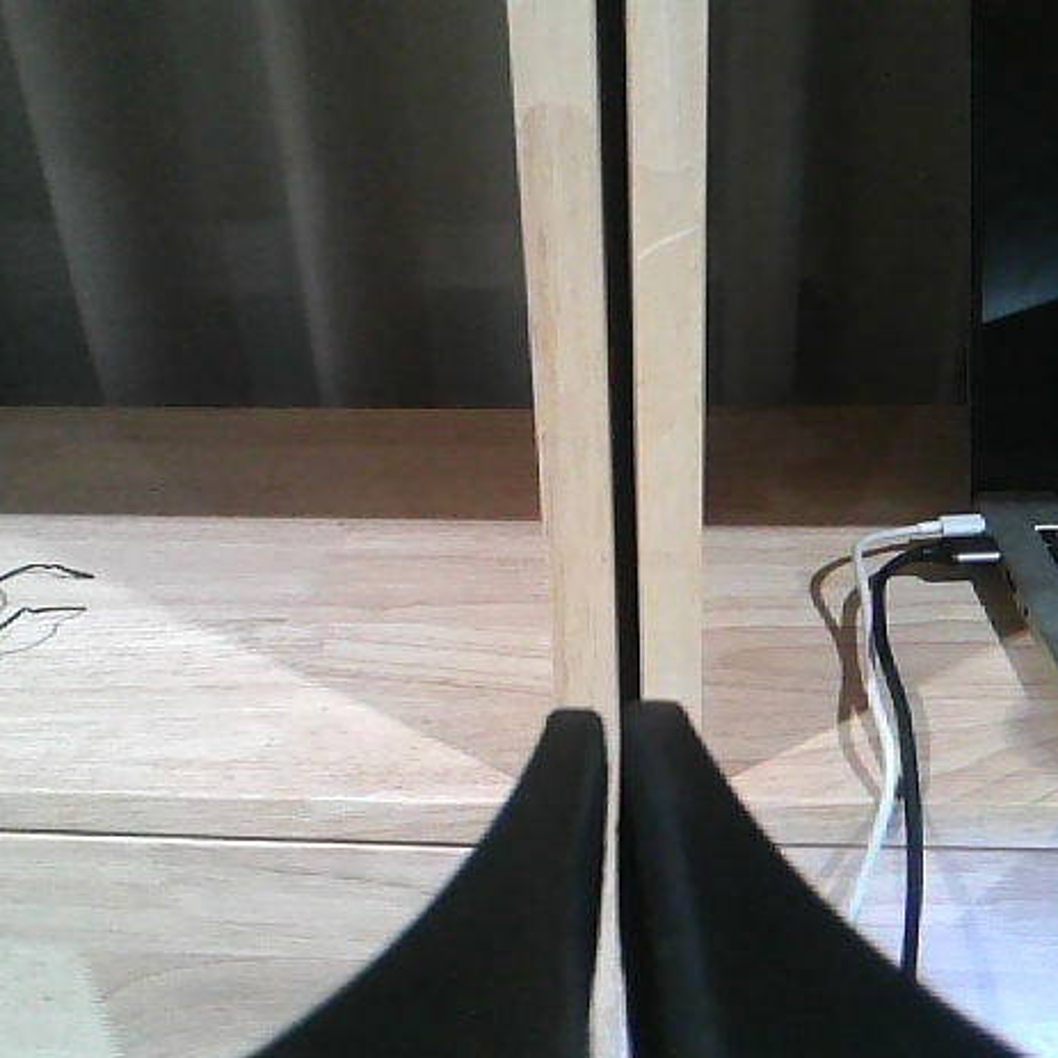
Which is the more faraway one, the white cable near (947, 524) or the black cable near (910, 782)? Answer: The white cable.
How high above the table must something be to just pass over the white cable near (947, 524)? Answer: 1.8 centimetres.
